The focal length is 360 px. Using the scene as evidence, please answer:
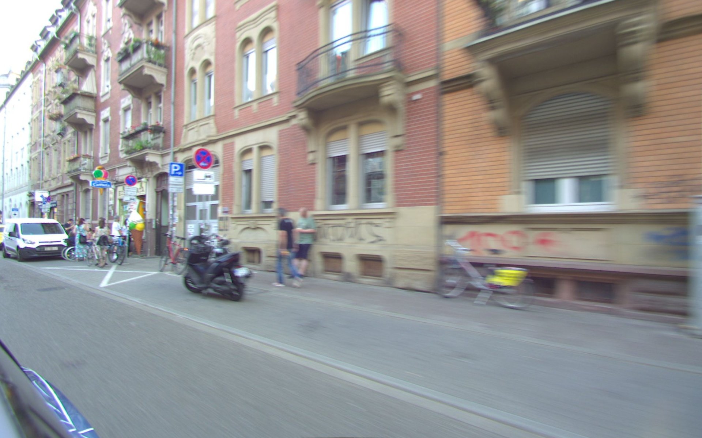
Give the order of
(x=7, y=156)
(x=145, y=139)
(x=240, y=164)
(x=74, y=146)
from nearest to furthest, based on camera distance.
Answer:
(x=240, y=164), (x=145, y=139), (x=74, y=146), (x=7, y=156)

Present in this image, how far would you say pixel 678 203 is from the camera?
5101 mm

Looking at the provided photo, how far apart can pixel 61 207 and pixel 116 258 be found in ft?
55.0

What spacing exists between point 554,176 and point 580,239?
1134 mm

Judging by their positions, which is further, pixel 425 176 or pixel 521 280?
pixel 425 176

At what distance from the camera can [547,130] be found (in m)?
6.32

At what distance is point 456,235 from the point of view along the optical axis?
7.11 metres

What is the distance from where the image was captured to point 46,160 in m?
29.9

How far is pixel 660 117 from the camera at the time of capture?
5219mm

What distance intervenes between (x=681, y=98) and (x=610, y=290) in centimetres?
288

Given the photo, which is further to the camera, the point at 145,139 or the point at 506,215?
the point at 145,139

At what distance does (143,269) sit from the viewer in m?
12.1

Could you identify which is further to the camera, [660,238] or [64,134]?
[64,134]

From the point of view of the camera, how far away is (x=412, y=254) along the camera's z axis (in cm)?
757

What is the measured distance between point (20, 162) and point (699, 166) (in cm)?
4979

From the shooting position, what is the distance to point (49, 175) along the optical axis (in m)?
28.8

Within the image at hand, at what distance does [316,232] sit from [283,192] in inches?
72.7

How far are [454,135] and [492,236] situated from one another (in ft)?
6.74

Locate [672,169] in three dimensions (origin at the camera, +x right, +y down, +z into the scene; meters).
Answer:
(4.59, -0.65, 5.12)

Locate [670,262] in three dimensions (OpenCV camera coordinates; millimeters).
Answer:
(4585, 612, 5156)

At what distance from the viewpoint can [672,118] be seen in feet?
16.9

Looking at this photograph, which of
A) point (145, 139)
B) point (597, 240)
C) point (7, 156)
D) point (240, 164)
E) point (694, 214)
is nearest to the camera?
point (694, 214)

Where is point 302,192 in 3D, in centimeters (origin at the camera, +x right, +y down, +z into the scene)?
(-117, -66, 992)
